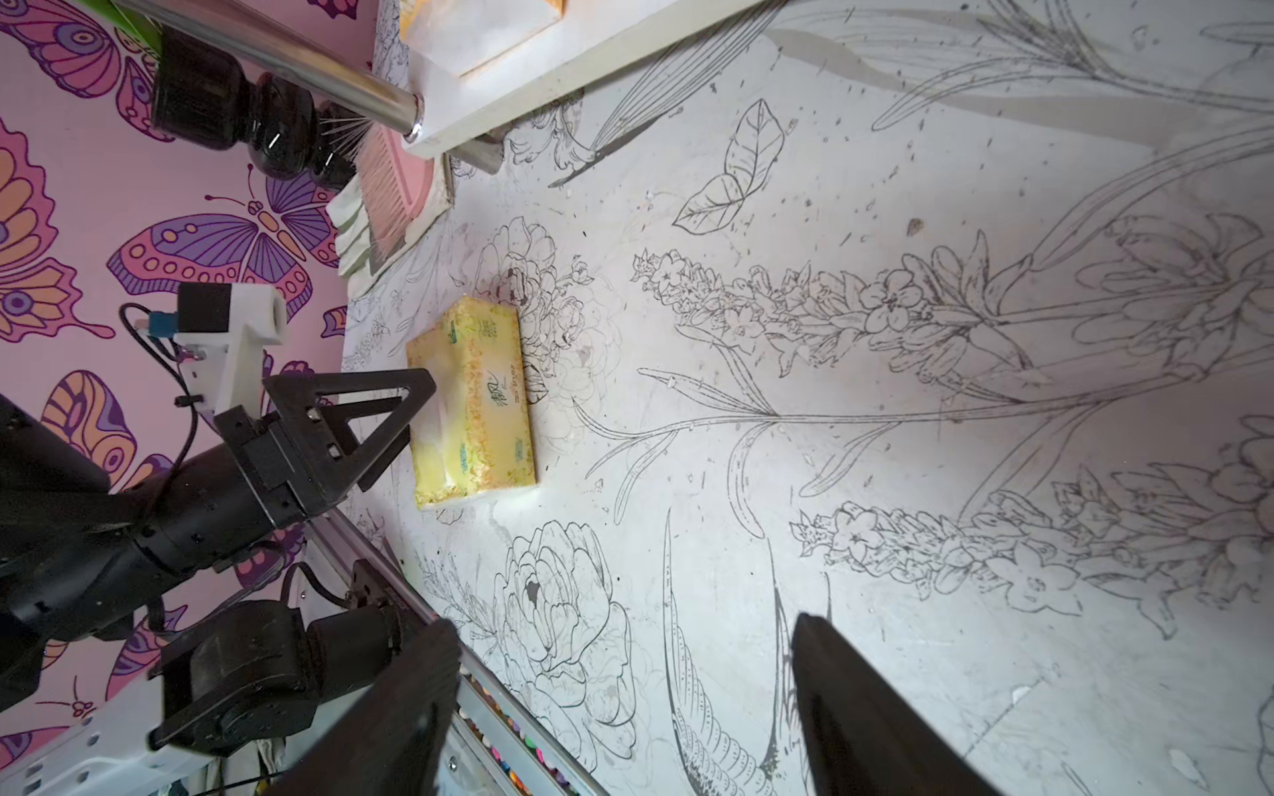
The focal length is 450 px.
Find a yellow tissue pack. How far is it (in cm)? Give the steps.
Position in the image: (471, 429)
Endpoints: (455, 304), (476, 493)
Size in pixels = sqrt((476 - 455)^2 + (493 - 304)^2) = 190 px
Physical size ≈ 11.8 cm
Distance from the camera = focal length * physical size / size in pixels = 450 * 11.8 / 190 = 27.9 cm
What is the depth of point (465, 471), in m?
0.284
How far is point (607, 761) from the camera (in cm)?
25.2
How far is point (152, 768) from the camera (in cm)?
29.6
